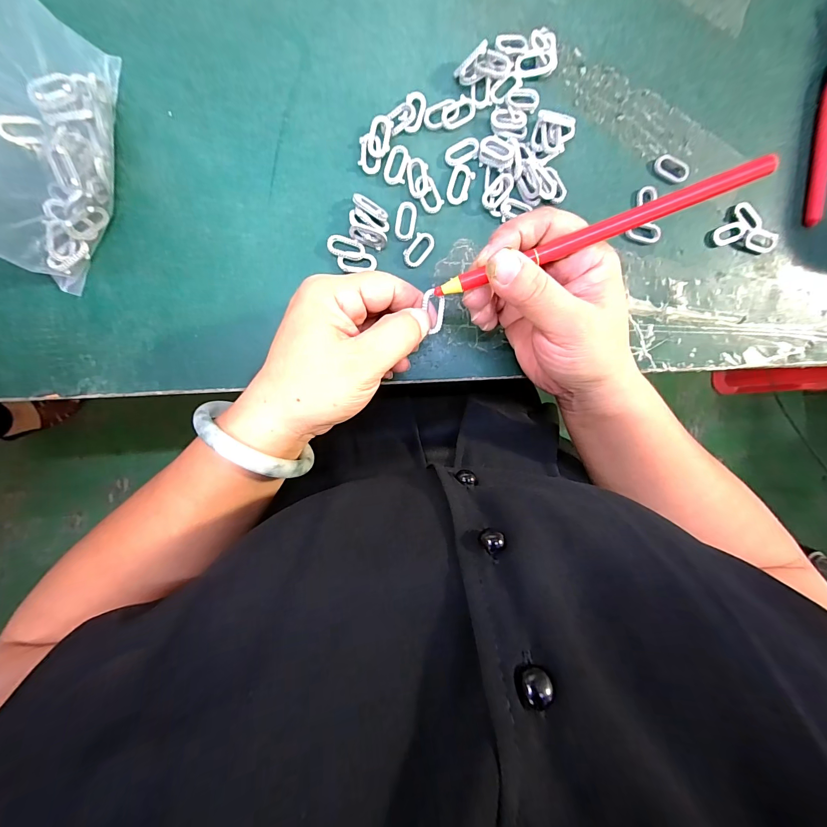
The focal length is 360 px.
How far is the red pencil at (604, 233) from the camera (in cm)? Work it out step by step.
Opposite edges: (435, 296), (778, 162)
Real size across the view: about 18.3 cm
Apparent size = sqrt((778 - 435)^2 + (296 - 162)^2) = 368 px
Depth = focal length * real size / apparent size = 360 * 18.3 / 368 = 17.9 cm
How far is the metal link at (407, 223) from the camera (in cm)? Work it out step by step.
Opposite edges: (409, 201), (402, 241)
Real size across the view: about 2.7 cm
Apparent size = sqrt((409 - 402)^2 + (241 - 201)^2) = 41 px
Depth = focal length * real size / apparent size = 360 * 2.7 / 41 = 23.7 cm
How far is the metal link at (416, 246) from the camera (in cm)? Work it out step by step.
Opposite edges: (430, 234), (407, 266)
Real size across the view: about 2.7 cm
Apparent size = sqrt((430 - 407)^2 + (266 - 234)^2) = 39 px
Depth = focal length * real size / apparent size = 360 * 2.7 / 39 = 24.9 cm
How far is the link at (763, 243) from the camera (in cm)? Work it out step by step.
Opposite edges: (744, 241), (778, 240)
Real size across the view: about 2.5 cm
Apparent size = sqrt((778 - 744)^2 + (241 - 240)^2) = 34 px
Depth = focal length * real size / apparent size = 360 * 2.5 / 34 = 26.5 cm
